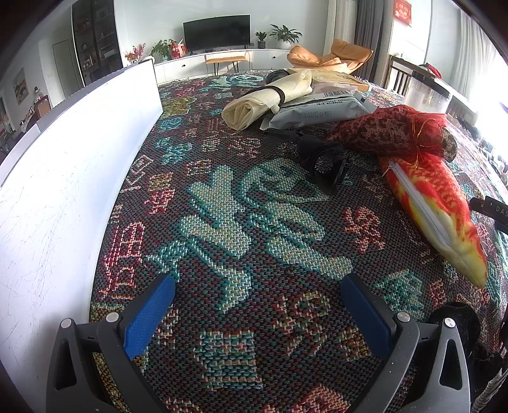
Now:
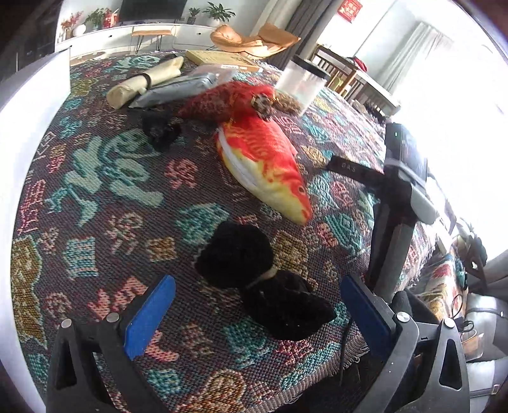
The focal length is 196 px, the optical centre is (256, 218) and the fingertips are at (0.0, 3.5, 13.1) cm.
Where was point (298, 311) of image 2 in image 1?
out of view
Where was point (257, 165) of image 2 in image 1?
[452, 221]
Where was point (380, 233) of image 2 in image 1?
out of view
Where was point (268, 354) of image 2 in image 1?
out of view
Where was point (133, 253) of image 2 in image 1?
[320, 353]
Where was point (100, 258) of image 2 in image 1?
[266, 363]
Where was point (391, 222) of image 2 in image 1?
out of view
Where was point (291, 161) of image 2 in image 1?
[468, 210]
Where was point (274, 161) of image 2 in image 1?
[463, 214]
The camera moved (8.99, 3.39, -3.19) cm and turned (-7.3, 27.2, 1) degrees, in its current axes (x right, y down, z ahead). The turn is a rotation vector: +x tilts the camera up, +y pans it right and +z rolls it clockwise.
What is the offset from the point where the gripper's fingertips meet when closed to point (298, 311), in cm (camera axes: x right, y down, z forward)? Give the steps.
Match in image 1: out of view, so can't triangulate
Depth by eye ≈ 12.8 cm
Right of the camera ≈ 3.0 cm
Down from the camera ≈ 6.7 cm
Offset = (right, down, depth) − fingertips = (3.0, 6.7, 12.8) − (0.0, 3.5, 13.1) = (3.0, 3.2, -0.3) cm
Between the fingers? no
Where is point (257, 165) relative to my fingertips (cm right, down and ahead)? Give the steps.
Match in image 1: (452, 221)
Lens distortion: too large to triangulate
Depth by eye ≈ 18.0 cm
Right of the camera = (x − centre x) × depth / focal length = (257 − 256) × 18.0 / 196 = 0.1 cm
Down from the camera = (y − centre y) × depth / focal length = (165 − 218) × 18.0 / 196 = -4.9 cm
Offset = (right, down, depth) − fingertips = (0.1, -4.9, 18.0) − (0.0, 3.5, 13.1) = (0.1, -8.4, 4.9) cm
Between the fingers? no
